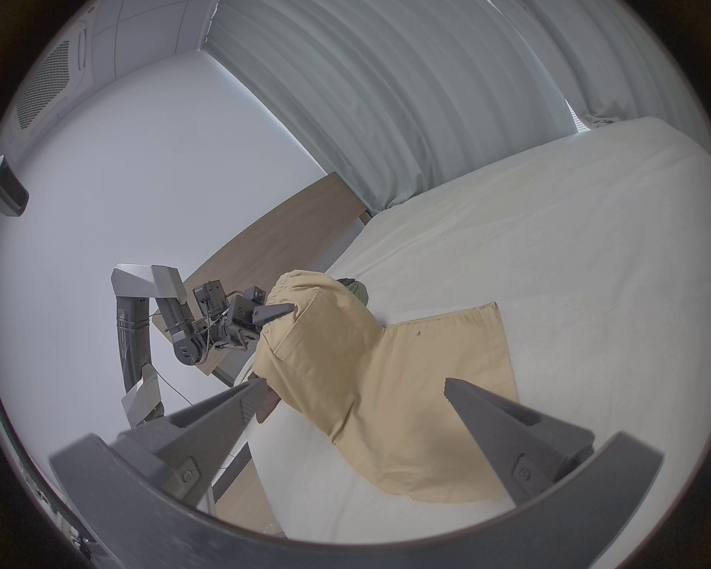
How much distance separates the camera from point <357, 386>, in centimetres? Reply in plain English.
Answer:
Measured from the camera, point <357, 386> is 32.2 cm away.
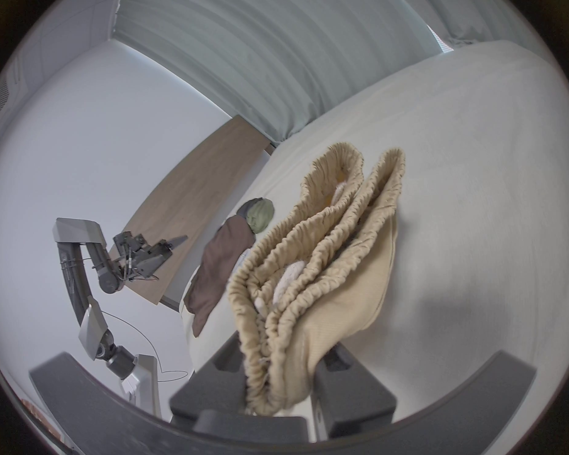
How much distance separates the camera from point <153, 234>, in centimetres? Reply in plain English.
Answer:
Measured from the camera, point <153, 234> is 73.5 cm away.
